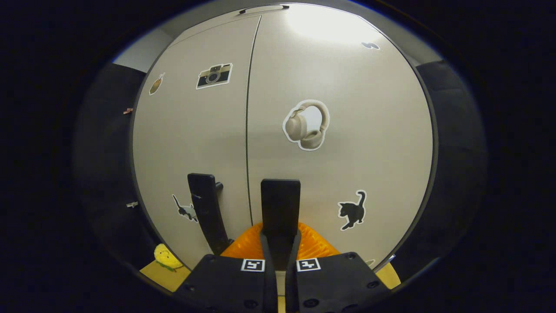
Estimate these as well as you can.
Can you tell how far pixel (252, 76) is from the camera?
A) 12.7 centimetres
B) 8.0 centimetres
A
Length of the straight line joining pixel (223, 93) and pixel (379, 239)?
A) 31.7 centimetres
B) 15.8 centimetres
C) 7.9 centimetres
A
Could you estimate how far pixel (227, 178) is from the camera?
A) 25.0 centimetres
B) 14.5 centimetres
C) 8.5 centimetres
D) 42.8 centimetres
B
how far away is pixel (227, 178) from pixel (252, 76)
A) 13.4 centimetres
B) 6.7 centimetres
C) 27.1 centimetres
A
